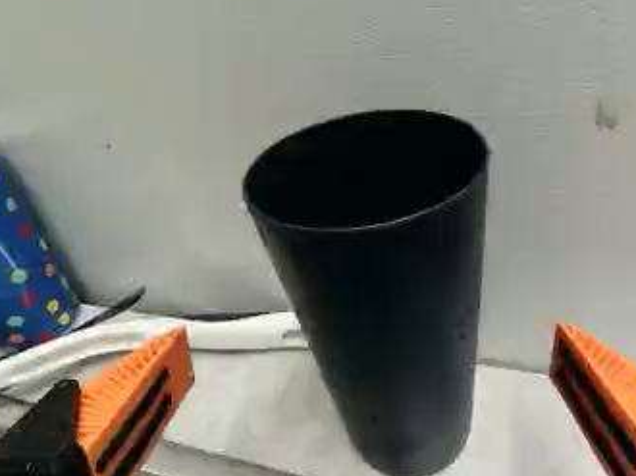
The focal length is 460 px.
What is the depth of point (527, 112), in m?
0.19
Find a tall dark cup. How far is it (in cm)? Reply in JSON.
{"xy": [369, 201], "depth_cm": 21.6}
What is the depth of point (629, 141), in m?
0.19
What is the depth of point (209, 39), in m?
0.22
